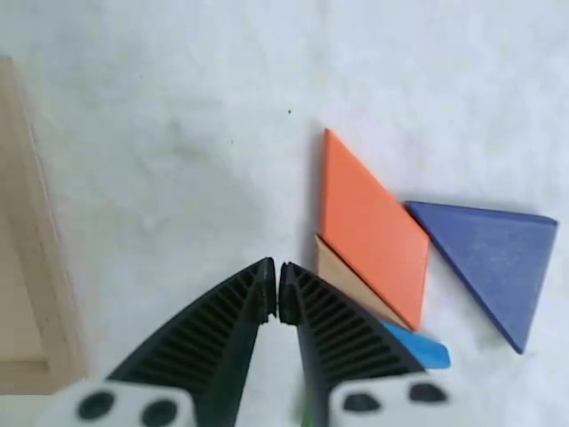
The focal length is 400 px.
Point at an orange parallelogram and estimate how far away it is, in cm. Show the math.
Position in the image: (368, 218)
Opposite edges: (340, 258), (399, 203)
Apparent span = √((399 - 340)² + (258 - 203)²) = 81 px
Real span ≈ 2.6 cm
Distance from the camera = focal length × real span / apparent span = 400 × 2.6 / 81 = 12.8 cm
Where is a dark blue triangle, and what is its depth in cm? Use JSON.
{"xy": [489, 257], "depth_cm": 12.9}
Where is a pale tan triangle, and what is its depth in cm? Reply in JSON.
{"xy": [348, 274], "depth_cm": 13.3}
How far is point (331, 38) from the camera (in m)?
0.120
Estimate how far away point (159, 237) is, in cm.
14.0
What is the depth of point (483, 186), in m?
0.130
